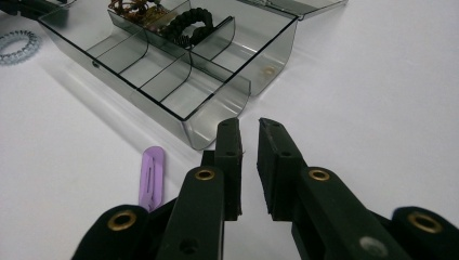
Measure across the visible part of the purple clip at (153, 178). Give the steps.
Real span ≈ 1.6 cm
Opposite edges: (139, 177), (163, 179)
Span in pixels = √((163 - 139)² + (179 - 177)²) = 24 px
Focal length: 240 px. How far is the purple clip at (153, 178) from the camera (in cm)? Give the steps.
Distance from the camera = focal length · real span / span in pixels = 240 · 1.6 / 24 = 16.0 cm
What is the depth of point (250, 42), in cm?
22.8
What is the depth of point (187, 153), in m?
0.167
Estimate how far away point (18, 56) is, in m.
0.238
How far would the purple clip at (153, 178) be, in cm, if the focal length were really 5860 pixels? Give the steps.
Distance from the camera = focal length · real span / span in pixels = 5860 · 1.6 / 24 = 390.7 cm
